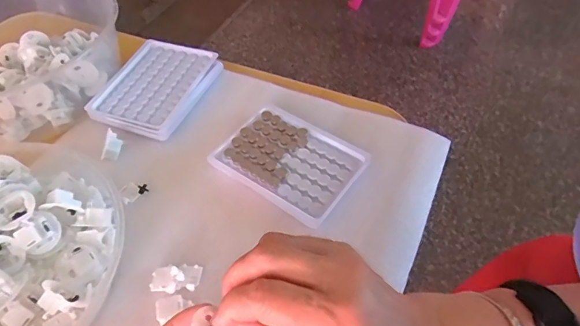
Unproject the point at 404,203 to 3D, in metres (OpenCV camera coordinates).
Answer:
(0.105, 0.037, 0.392)

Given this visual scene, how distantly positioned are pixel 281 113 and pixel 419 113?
3.690 ft

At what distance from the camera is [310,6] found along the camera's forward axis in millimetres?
1995

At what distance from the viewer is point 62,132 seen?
0.460m

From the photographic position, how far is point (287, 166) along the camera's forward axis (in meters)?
0.404

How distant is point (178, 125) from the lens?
44.3 centimetres

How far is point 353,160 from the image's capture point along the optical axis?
407 millimetres

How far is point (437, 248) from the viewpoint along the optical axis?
1137mm

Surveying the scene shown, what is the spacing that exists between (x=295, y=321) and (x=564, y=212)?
126.9 centimetres

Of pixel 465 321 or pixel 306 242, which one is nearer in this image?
pixel 306 242

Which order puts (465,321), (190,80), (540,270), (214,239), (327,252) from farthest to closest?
(540,270), (190,80), (214,239), (465,321), (327,252)

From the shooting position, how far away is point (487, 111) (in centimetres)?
149.8

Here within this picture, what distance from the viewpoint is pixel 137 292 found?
341 millimetres

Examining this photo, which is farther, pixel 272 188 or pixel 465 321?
pixel 272 188

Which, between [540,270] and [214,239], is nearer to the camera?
[214,239]

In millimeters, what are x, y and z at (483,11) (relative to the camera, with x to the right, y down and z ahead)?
(854, -669, 1873)

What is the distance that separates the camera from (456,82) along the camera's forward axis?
1.617 metres

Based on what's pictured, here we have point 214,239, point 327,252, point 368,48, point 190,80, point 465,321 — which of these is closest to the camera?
point 327,252

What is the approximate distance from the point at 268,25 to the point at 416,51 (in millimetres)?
641

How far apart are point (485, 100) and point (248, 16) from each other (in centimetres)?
104.0

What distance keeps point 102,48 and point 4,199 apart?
0.228 metres

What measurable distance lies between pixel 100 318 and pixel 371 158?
0.269 metres

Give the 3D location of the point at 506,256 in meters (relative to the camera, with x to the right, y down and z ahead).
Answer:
(0.343, 0.148, 0.672)
